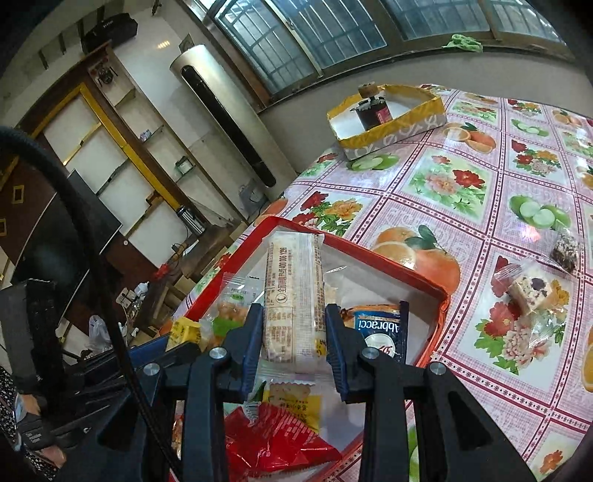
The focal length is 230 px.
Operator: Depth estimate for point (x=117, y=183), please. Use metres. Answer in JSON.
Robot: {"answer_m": 1.409}
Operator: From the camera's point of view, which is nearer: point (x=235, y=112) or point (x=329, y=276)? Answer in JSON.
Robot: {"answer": "point (x=329, y=276)"}
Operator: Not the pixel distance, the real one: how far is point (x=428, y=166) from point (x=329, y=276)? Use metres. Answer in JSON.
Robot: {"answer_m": 0.183}
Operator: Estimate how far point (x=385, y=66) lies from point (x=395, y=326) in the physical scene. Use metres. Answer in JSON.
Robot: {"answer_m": 1.339}
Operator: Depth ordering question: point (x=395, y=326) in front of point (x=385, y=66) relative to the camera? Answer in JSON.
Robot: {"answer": true}
